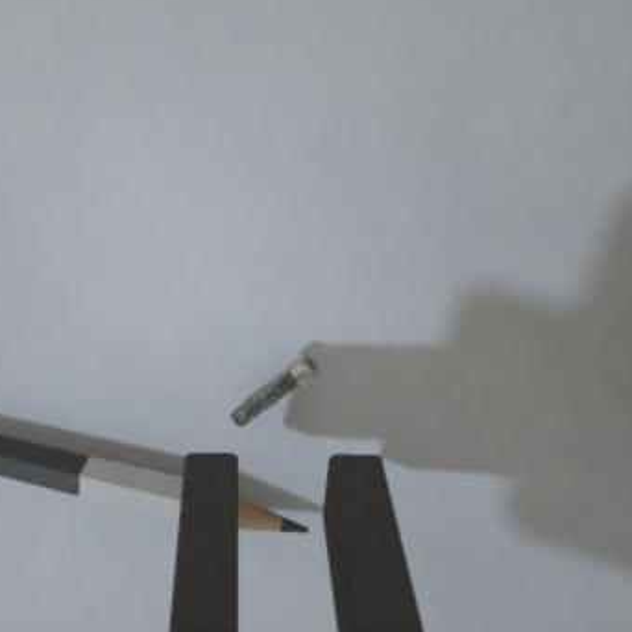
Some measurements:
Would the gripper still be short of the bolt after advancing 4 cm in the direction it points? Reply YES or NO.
NO
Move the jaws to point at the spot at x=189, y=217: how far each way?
1.8 cm to the left, 3.4 cm up
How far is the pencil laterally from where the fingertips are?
4.5 cm to the left
